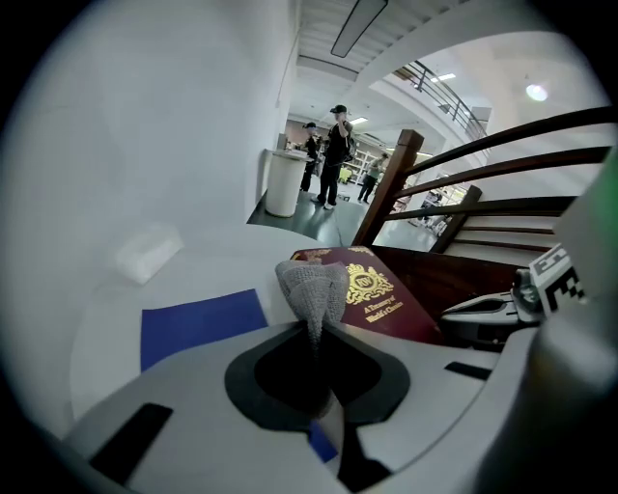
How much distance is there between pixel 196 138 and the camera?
1.155 feet

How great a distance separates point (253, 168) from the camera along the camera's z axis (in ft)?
3.999

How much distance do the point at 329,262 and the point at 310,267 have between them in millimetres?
100

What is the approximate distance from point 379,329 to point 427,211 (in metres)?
1.030

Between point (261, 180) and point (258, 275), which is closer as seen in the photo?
point (258, 275)

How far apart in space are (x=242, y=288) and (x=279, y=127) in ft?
9.528

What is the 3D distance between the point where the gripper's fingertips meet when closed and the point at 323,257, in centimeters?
12.0

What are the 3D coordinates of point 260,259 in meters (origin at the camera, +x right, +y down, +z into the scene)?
(-0.089, 0.018, 0.246)

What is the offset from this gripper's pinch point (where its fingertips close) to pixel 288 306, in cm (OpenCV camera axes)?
(-4.0, 2.4, 7.8)

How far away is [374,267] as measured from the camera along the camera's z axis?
0.778 ft

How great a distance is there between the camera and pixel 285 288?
0.116 metres

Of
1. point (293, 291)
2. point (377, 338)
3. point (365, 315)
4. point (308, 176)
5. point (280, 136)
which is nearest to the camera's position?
point (377, 338)

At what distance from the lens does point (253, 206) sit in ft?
5.057

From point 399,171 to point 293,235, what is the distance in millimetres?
1206

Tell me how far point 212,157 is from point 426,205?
182.12 inches

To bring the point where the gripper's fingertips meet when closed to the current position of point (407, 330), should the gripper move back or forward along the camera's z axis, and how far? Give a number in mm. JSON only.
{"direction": "forward", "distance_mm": 42}

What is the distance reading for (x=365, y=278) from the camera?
21.1cm

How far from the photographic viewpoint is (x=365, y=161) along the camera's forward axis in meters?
4.208

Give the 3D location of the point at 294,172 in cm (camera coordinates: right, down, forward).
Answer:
(-19.3, -84.0, 148.2)

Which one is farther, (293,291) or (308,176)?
(308,176)

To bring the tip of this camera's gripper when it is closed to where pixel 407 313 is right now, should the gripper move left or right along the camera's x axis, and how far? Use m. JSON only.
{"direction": "right", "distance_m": 0.126}

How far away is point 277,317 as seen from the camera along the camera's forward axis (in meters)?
0.171

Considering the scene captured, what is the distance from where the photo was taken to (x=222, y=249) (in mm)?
237

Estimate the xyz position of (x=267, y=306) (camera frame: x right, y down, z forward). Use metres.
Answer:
(-0.057, 0.075, 0.180)

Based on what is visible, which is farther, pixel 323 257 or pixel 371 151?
pixel 371 151

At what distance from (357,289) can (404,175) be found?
130.3 centimetres

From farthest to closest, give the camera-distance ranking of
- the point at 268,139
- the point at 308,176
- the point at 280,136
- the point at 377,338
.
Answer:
the point at 308,176 > the point at 280,136 > the point at 268,139 > the point at 377,338
